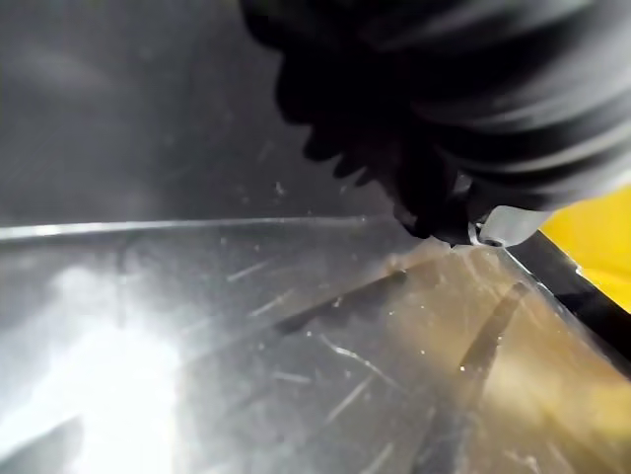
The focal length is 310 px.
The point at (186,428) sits 5.6 centimetres from the camera.
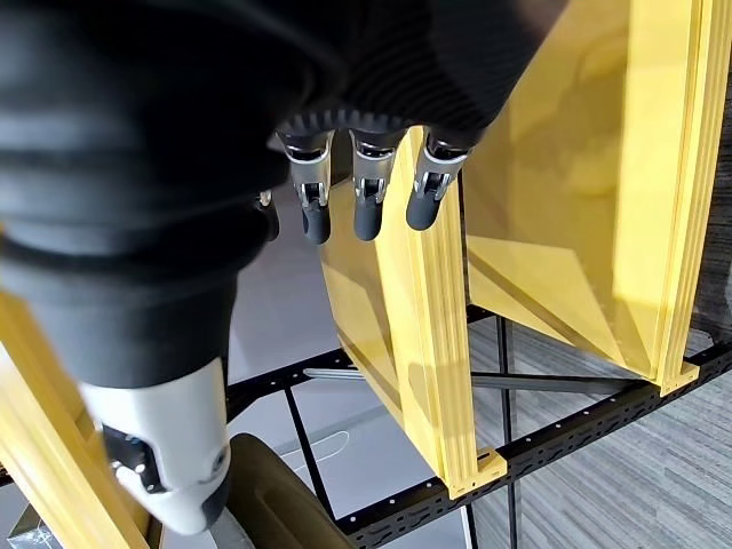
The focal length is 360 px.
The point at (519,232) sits 53.5 centimetres from the camera.
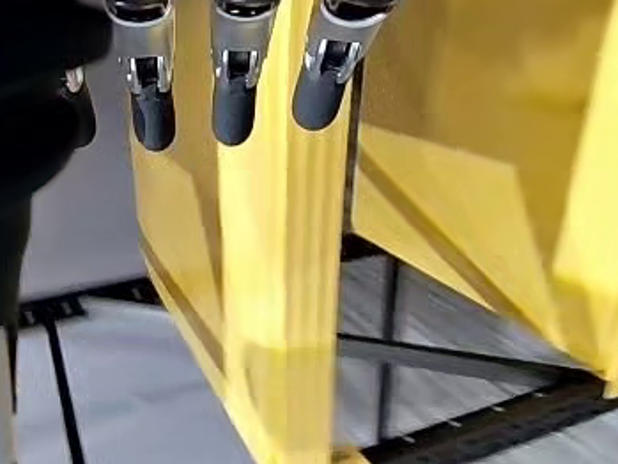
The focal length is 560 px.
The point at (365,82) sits 64.4 centimetres from the camera.
